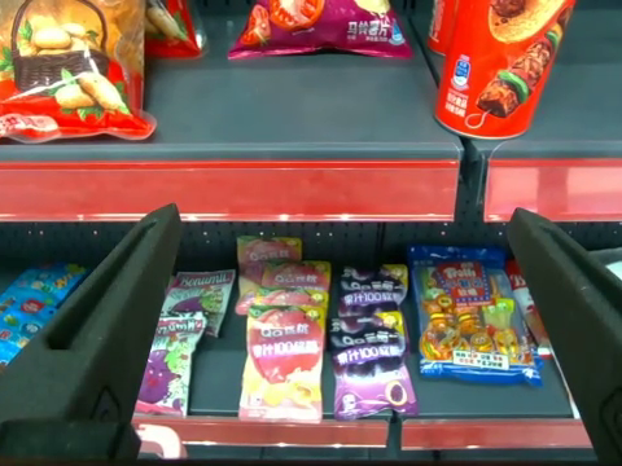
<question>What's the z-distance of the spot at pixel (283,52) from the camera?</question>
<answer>I'd estimate 0.39 metres.</answer>
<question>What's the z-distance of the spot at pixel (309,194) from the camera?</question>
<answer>I'd estimate 0.27 metres.</answer>
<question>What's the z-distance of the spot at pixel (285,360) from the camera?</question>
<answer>I'd estimate 0.58 metres.</answer>
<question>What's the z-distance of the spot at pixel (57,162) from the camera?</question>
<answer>I'd estimate 0.28 metres.</answer>
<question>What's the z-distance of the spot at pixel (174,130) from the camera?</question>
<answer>I'd estimate 0.29 metres.</answer>
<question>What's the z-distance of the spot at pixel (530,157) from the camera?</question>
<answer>I'd estimate 0.26 metres.</answer>
